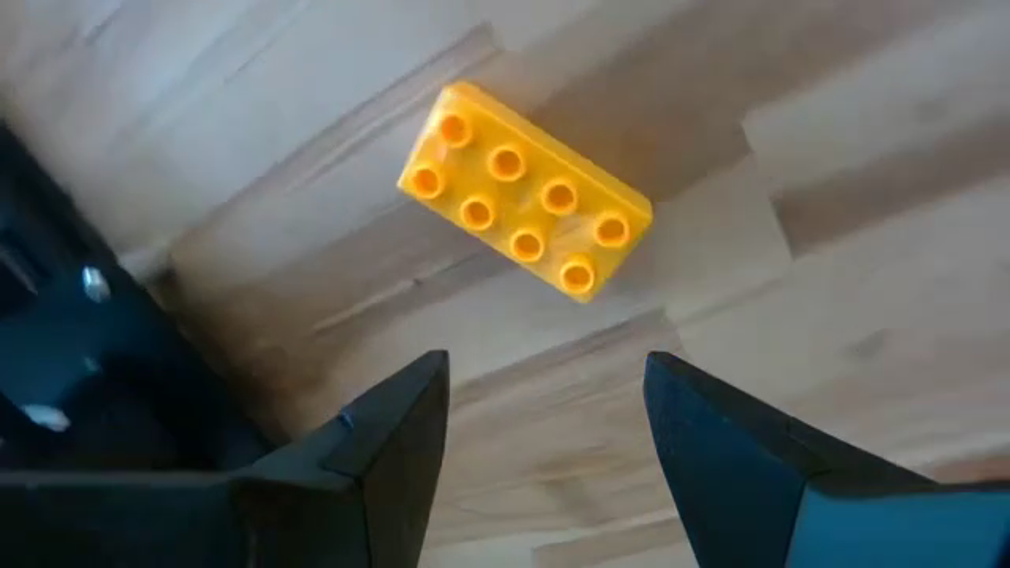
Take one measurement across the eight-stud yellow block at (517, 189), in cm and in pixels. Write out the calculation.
True span ≈ 6.3 cm
Edge pixels: (424, 129), (624, 257)
Apparent span = √((624 − 424)² + (257 − 129)²) = 237 px
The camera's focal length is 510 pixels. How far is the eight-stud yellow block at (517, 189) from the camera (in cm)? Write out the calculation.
Depth = focal length × true span ÷ apparent span = 510 × 6.3 ÷ 237 = 13.6 cm
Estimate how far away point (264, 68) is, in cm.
15.7
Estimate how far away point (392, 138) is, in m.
0.158
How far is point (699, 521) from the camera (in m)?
0.087
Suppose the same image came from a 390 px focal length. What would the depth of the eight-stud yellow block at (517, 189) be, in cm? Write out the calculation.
Depth = focal length × true span ÷ apparent span = 390 × 6.3 ÷ 237 = 10.4 cm
